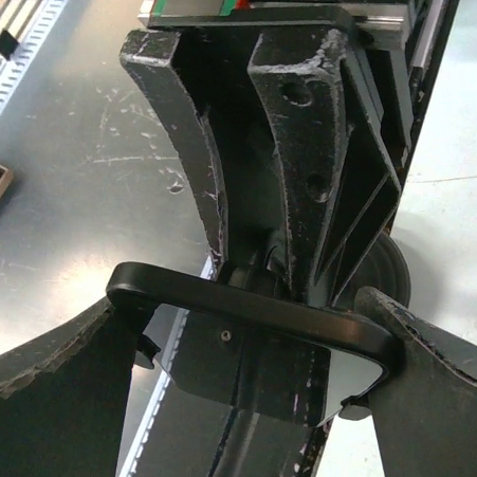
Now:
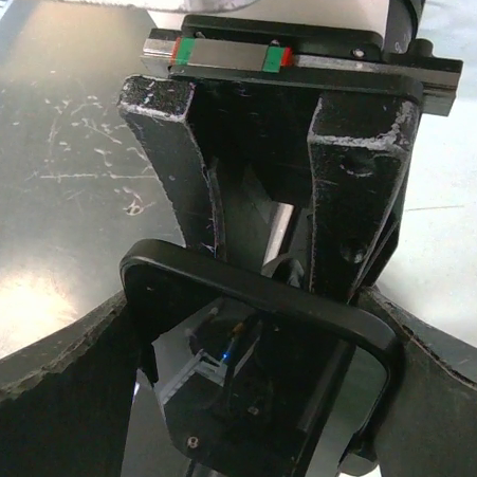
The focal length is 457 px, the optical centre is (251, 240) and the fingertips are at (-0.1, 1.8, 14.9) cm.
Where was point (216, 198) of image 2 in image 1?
[212, 145]
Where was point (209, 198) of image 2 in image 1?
[206, 145]
